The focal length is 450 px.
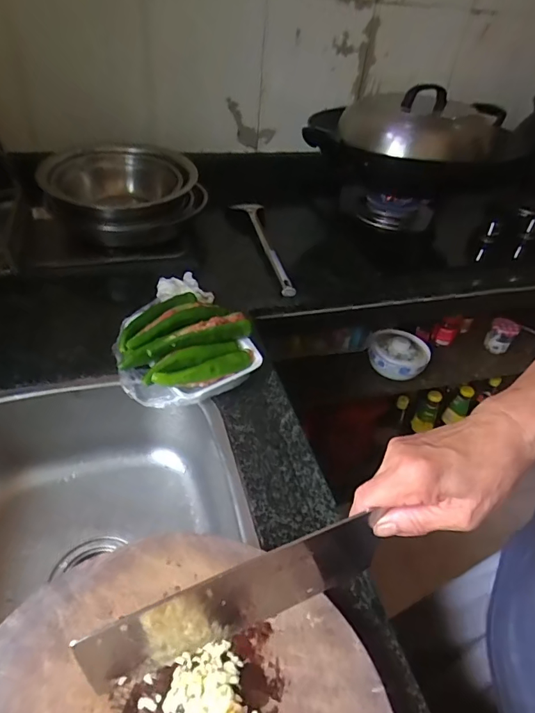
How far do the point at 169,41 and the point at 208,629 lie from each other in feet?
3.678

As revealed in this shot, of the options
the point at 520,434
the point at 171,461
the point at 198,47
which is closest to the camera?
the point at 520,434

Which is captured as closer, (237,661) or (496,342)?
(237,661)

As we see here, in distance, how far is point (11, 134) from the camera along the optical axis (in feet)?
3.138

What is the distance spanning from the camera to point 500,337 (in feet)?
4.078

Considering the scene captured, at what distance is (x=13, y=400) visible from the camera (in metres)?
0.563

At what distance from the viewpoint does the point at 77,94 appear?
119.1 cm

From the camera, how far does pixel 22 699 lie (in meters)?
0.305

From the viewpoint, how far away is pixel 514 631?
39.4 cm

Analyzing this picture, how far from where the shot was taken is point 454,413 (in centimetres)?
137.4

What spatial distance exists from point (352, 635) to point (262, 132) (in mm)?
1035

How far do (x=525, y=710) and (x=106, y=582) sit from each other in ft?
1.181

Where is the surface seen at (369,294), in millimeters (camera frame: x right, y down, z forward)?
(183, -112, 812)

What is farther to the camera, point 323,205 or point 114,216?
point 323,205

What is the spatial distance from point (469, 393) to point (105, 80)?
1298 millimetres

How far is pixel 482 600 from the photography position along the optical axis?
1.669ft

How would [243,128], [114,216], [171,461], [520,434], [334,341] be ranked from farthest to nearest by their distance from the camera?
[334,341]
[243,128]
[114,216]
[171,461]
[520,434]

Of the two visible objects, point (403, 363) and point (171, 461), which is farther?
point (403, 363)

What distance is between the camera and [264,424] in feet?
1.852

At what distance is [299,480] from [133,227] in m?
0.553

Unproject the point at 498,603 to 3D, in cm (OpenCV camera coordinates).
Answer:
(23.4, 25.0, 45.7)

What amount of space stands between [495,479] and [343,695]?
19.0 cm

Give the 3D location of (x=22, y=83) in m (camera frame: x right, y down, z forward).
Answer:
(-0.481, -0.534, 0.885)
